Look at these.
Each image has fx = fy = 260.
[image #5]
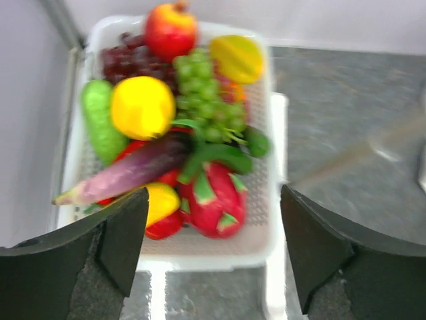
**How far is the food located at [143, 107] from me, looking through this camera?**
26.8 centimeters

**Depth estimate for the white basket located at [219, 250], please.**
33.7 centimeters

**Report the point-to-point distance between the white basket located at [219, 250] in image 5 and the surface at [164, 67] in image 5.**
25.4 centimeters

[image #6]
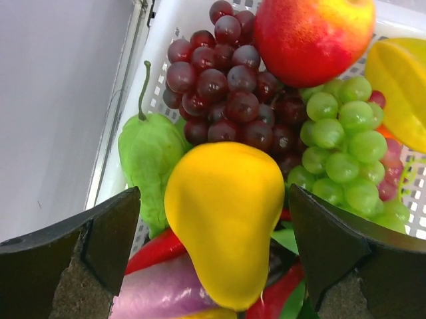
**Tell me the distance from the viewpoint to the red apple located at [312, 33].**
14.8 centimeters

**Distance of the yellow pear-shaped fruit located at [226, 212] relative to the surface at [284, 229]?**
6.0 centimeters

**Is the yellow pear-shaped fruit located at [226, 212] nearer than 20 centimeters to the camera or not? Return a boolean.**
True

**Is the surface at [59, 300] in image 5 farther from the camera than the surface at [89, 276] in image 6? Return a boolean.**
False

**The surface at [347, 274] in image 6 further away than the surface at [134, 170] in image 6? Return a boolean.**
False

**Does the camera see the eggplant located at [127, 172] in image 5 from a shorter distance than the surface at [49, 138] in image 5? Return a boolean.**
True

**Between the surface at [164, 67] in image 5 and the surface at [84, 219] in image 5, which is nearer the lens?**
The surface at [84, 219] in image 5

